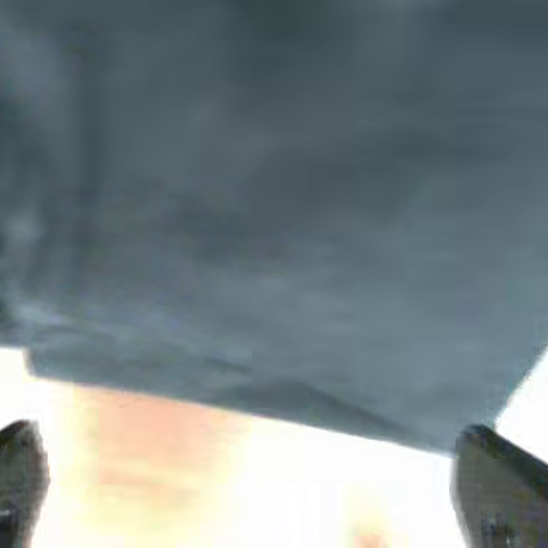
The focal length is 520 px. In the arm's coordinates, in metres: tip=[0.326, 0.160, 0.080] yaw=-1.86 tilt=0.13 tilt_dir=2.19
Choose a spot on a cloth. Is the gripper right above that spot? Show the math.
Cloth: at (257, 188)
Going straight down, the gripper lands at: (270, 225)
Error right in the image ~ -0.005 m
Error up in the image ~ 0.013 m
Image right, in the arm's axes = (cos(yaw), sin(yaw)) = (cos(-1.86), sin(-1.86)) = (-0.285, -0.958)
Image up, in the arm's axes = (-sin(yaw), cos(yaw)) = (0.958, -0.285)
Move = error right * image right + error up * image up = -0.005 * (-0.285, -0.958) + 0.013 * (0.958, -0.285) = (0.014, 0.001) m
Goal = tip + move = (0.326, 0.160) + (0.014, 0.001) = (0.340, 0.161) m
Length of the move = sqrt(0.014**2 + 0.001**2) = 0.014 m
Lined up (within 0.02 m)? 0.014 < 0.02, so yes
